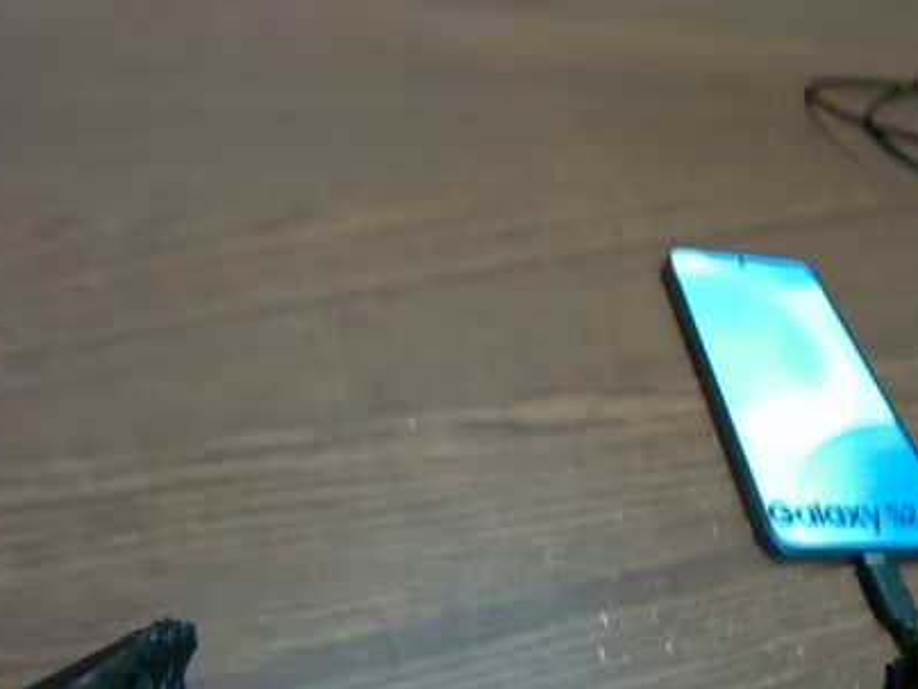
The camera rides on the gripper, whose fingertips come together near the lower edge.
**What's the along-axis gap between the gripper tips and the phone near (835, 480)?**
Approximately 5.9 inches

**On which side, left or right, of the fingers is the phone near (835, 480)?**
Right

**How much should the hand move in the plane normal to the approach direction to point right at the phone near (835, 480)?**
3.9 inches right, then 2.5 inches down

